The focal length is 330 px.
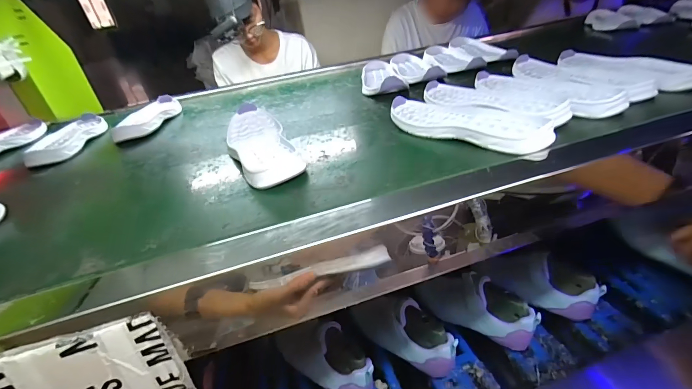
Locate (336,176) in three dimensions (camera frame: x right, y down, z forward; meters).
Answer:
(-0.011, -0.021, 0.384)

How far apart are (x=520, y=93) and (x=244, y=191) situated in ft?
1.48

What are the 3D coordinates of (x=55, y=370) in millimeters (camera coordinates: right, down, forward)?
(-216, 131, 245)

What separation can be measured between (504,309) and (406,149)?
0.33 metres

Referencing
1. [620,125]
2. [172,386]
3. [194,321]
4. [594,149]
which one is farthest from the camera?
[194,321]

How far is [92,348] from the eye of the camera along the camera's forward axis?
0.25m

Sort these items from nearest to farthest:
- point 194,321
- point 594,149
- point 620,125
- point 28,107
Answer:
point 594,149 < point 620,125 < point 194,321 < point 28,107

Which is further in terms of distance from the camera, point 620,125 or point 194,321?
point 194,321

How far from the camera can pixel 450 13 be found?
1448mm

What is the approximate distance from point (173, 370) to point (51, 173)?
467 mm

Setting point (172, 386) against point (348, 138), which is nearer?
point (172, 386)

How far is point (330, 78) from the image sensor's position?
816 mm

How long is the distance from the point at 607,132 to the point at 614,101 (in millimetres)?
64

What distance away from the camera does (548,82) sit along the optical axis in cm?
54.6

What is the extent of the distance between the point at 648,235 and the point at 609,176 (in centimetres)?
16.8

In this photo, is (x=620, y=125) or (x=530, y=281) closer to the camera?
(x=620, y=125)

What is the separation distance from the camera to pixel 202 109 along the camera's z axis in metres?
0.72

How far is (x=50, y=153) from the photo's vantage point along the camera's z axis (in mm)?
551

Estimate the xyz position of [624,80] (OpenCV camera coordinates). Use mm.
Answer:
(416, -170, 490)

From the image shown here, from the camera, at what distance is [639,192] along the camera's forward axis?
0.56 metres

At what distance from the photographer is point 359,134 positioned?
48.7 cm

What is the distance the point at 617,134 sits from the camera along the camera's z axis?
0.39 meters

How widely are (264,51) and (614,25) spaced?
116.3 cm
